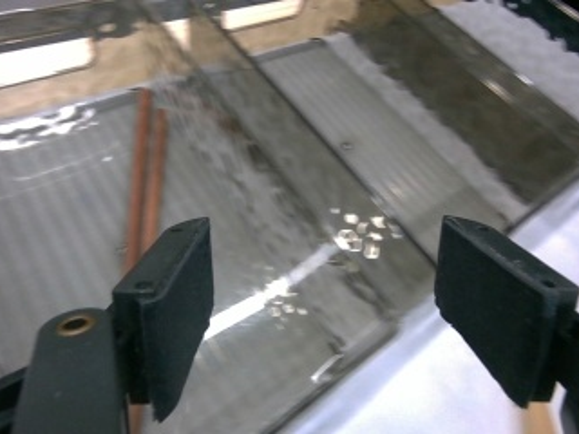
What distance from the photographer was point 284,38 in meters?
0.371

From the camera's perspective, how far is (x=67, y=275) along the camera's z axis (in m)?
0.224

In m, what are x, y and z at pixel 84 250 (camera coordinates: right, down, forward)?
(-0.122, 0.020, 0.233)

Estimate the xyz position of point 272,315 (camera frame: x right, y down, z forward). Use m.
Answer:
(-0.010, 0.058, 0.233)

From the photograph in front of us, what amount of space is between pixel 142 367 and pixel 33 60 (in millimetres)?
262

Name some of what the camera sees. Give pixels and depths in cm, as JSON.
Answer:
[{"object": "chopsticks", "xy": [142, 181], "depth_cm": 26.0}]

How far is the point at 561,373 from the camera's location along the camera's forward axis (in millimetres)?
67

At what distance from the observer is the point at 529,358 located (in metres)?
0.069

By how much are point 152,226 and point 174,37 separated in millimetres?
117

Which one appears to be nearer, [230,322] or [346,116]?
[230,322]

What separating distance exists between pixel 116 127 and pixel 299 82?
161 mm

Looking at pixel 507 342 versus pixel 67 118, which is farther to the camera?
pixel 67 118

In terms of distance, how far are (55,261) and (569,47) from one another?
48.2cm

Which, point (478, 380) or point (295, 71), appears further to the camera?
point (295, 71)

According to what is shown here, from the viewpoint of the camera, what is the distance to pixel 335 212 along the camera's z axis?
0.235 metres

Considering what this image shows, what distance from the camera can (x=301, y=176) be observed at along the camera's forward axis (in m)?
0.249

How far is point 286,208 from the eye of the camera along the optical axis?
207 millimetres

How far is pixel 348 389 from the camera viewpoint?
0.221 meters
